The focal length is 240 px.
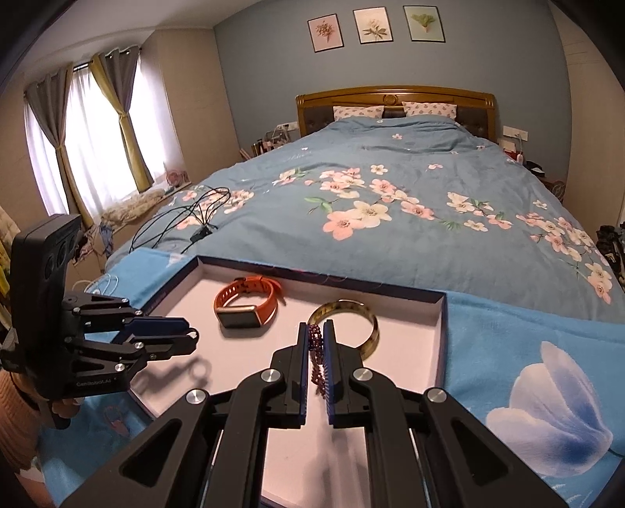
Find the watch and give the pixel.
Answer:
[244, 304]

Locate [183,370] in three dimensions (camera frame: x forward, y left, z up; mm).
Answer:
(190, 124, -95)

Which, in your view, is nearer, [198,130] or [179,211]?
[179,211]

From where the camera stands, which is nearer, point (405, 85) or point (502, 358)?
point (502, 358)

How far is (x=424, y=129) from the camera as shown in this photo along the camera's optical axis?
1.31m

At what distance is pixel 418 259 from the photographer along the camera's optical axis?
36.7 centimetres

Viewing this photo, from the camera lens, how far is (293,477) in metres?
0.11

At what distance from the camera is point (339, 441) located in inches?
5.14

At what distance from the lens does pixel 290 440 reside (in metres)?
0.14

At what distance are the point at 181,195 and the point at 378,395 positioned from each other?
1210 mm

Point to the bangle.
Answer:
(371, 328)

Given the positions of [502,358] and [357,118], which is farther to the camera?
[357,118]

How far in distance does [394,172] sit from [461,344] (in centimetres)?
71.6

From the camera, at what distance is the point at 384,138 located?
125.3 centimetres

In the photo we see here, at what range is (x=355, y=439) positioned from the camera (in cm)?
13.0

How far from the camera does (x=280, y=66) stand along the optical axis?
5.712 ft

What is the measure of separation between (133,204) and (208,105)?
4.426 ft

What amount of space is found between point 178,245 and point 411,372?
0.70m

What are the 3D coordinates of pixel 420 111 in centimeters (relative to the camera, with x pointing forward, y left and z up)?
(137.8, -80.3, 119.8)
